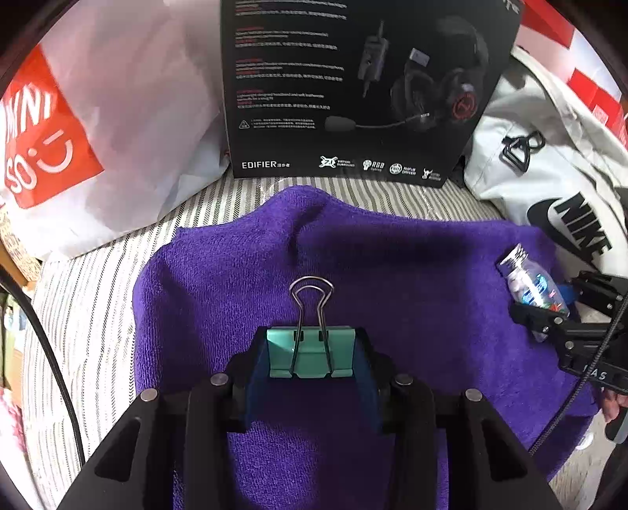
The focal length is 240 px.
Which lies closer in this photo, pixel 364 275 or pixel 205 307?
pixel 205 307

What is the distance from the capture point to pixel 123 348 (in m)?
0.12

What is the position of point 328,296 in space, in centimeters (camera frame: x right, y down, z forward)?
(1.0, 1.3, 13.2)

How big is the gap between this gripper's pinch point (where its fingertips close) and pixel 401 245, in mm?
75

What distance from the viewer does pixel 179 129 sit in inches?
4.61

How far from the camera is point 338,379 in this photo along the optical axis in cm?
11.7

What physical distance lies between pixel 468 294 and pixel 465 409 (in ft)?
0.39

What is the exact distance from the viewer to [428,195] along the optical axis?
20.9 cm

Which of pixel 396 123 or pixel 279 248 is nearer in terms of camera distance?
pixel 279 248

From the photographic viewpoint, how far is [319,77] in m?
0.12

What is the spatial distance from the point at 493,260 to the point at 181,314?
0.23 m

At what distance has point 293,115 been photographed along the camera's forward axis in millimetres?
144

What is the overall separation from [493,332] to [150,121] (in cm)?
26.1

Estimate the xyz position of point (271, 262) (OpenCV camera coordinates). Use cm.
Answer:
(-1.9, -0.5, 11.8)

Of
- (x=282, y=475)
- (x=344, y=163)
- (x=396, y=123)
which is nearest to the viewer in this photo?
(x=282, y=475)

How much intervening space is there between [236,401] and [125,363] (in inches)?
4.10

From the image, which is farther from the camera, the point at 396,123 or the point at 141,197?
the point at 396,123

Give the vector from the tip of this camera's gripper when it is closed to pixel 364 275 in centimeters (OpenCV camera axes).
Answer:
(3.3, -3.3, 1.3)

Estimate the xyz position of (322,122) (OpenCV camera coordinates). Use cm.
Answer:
(0.8, -10.9, 15.2)

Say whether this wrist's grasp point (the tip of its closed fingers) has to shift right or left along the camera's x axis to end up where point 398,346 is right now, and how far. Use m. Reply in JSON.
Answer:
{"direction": "right", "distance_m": 0.051}

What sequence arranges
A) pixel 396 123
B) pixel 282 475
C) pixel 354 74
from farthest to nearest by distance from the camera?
1. pixel 396 123
2. pixel 354 74
3. pixel 282 475

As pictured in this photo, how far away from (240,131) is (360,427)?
20.5 cm

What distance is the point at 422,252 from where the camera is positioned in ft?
0.47

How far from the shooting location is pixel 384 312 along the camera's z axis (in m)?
0.14

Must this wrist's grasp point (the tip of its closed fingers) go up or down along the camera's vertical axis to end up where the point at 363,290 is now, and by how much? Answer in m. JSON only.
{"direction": "up", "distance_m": 0.024}

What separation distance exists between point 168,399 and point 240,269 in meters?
0.07

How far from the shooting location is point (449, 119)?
0.471ft
